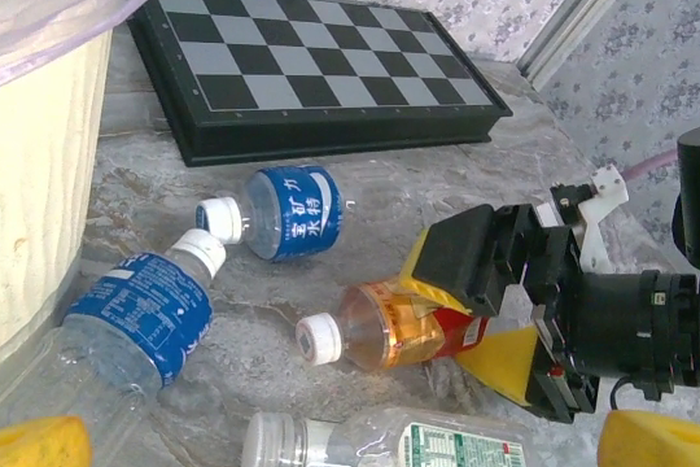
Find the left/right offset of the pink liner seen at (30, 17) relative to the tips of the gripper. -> Left: 6.1 cm
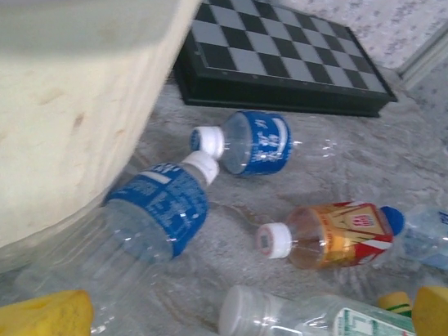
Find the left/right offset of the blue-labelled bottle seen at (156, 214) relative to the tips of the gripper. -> Left: 6.0 cm
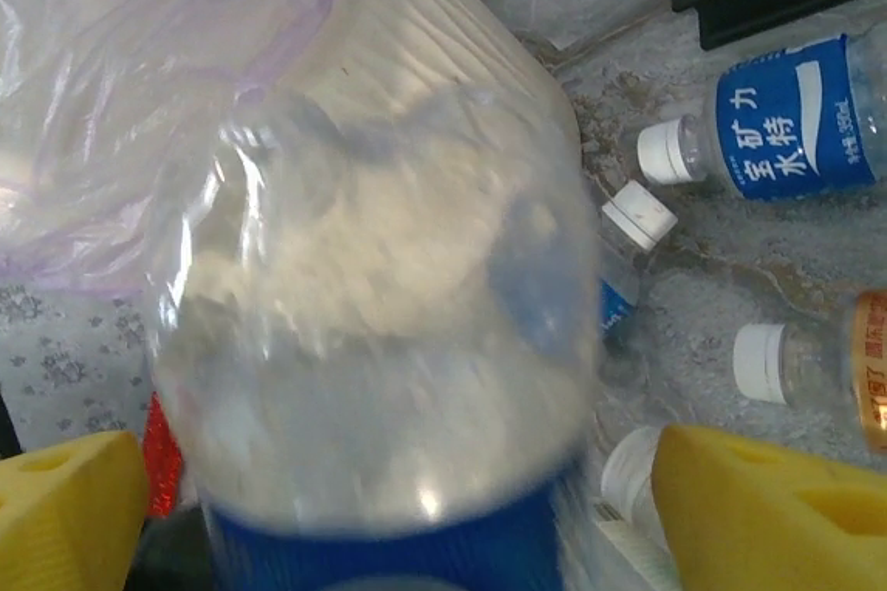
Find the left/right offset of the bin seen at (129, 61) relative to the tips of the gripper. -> Left: 8.7 cm
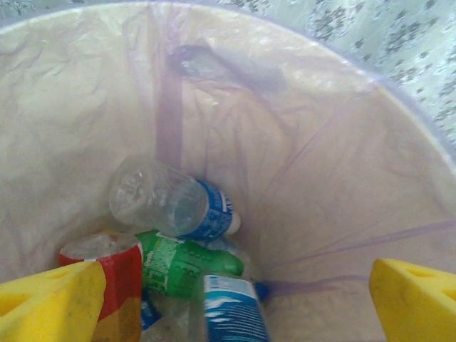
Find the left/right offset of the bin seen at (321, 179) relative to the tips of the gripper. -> Right: 6.9 cm
